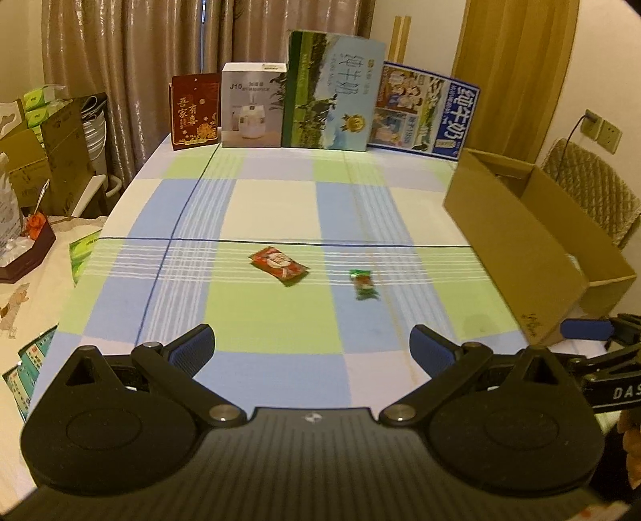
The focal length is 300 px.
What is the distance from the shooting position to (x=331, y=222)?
0.466 m

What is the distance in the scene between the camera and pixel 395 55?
0.941 meters

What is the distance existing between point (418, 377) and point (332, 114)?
0.550m

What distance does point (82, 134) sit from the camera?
0.957 metres

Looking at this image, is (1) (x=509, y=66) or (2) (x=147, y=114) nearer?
(1) (x=509, y=66)

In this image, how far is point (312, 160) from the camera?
61.4cm

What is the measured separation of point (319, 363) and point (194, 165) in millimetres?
464

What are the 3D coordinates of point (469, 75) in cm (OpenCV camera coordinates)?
(44.7, -51.3, 66.1)

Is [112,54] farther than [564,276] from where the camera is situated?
Yes

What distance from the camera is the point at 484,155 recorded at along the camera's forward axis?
1.533 ft

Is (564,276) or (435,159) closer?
(564,276)

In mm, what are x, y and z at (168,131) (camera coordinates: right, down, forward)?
(-802, -679, 1419)

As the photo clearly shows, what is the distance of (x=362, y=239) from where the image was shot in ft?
1.460

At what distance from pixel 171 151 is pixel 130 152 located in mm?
1125

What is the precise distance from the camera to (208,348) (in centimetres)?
12.4

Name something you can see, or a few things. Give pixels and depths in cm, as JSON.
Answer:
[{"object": "green candy", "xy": [363, 283], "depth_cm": 36.7}, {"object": "red snack packet", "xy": [279, 271], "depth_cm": 36.2}, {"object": "checked tablecloth", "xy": [272, 212], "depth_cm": 46.7}, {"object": "cardboard box", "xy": [517, 256], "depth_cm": 34.8}]

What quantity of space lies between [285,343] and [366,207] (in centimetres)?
29.6

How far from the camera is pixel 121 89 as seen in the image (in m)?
1.130
